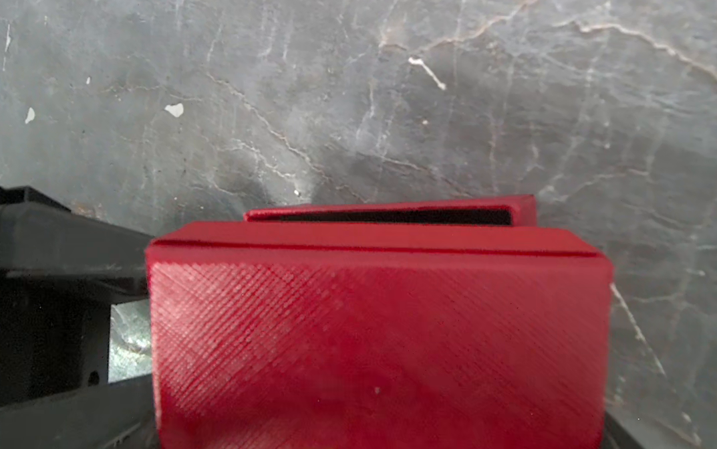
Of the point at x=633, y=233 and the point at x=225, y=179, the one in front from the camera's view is the point at x=633, y=233.
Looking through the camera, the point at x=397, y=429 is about 8.2cm away.
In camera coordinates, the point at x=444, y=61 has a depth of 13.5cm.
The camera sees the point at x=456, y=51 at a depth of 13.3cm.
